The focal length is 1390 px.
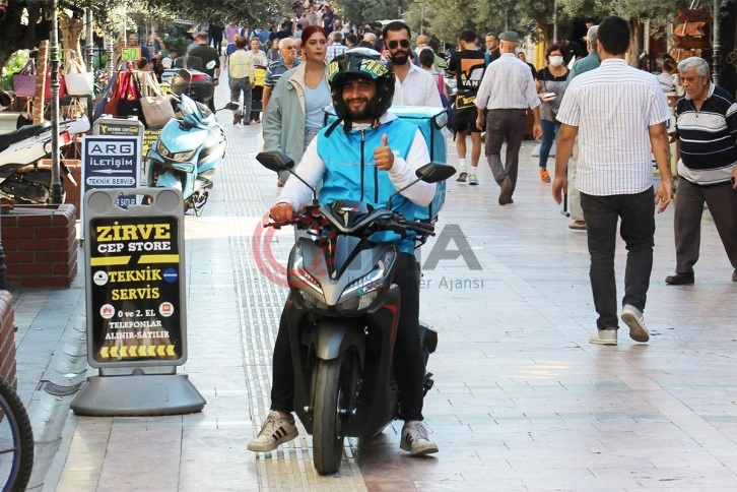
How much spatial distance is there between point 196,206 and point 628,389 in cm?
861

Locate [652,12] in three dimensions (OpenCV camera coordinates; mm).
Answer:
(3720, -3054, 18266)

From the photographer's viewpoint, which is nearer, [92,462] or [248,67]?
[92,462]

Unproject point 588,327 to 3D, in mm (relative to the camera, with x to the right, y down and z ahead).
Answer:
(1416, 526, 8977)

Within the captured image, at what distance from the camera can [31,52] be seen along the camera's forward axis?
82.2ft

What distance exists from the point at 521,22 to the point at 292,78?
60.1 ft

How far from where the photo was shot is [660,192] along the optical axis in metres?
8.46

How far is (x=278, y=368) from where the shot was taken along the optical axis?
5.97 m

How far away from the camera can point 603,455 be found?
6.05 metres

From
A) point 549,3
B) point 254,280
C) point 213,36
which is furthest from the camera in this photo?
point 213,36

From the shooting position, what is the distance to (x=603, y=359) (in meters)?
8.05

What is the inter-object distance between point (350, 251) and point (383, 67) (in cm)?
79

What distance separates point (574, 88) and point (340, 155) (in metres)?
2.90

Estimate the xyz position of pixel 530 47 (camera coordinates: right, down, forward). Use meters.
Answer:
(4.22, -5.17, 36.31)

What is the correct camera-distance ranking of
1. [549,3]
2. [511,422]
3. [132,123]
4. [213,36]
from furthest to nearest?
1. [213,36]
2. [549,3]
3. [132,123]
4. [511,422]

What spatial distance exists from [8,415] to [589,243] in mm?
4611

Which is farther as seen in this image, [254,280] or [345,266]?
[254,280]

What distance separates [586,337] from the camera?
8656 mm

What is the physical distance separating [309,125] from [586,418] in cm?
342

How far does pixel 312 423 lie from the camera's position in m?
5.70

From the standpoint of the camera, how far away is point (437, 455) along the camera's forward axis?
19.9 ft

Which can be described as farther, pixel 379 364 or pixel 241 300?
pixel 241 300

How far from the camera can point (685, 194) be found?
10703mm
